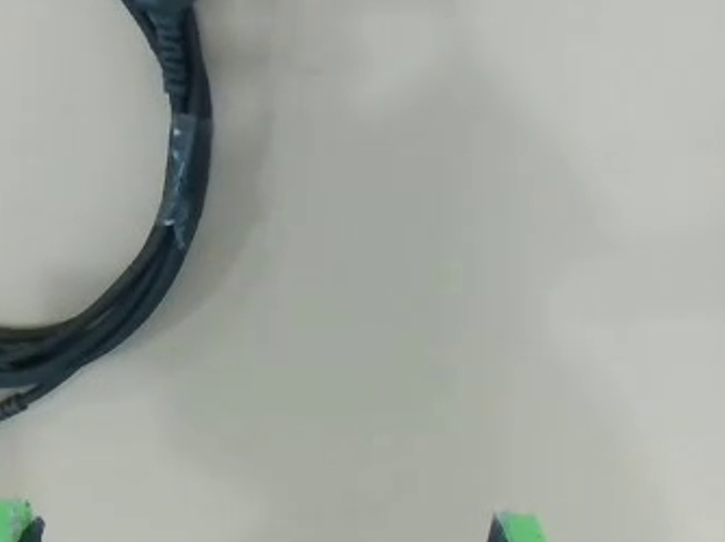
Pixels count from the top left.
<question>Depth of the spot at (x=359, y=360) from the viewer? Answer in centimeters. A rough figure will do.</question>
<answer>Approximately 25 cm.</answer>
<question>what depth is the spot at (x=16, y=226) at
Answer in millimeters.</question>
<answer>That's 240 mm.</answer>
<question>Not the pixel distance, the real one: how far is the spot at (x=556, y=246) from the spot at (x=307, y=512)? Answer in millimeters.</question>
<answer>120 mm</answer>
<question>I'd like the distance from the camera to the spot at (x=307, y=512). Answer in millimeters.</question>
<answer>Roughly 258 mm.</answer>
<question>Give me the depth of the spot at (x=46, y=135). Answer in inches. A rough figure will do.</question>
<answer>I'd say 9 in.</answer>
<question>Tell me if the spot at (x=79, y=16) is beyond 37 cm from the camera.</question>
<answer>no</answer>
